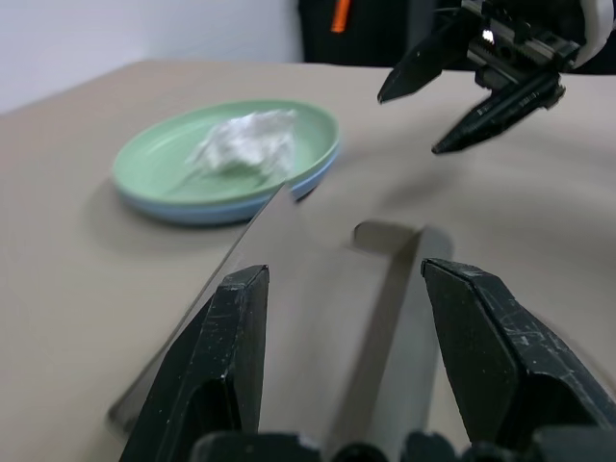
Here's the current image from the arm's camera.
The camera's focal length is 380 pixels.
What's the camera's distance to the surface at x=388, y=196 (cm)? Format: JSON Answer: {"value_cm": 30.1}
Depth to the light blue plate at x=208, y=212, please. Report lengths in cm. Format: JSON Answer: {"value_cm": 25.7}
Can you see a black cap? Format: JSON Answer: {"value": false}
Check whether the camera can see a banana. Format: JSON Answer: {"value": false}
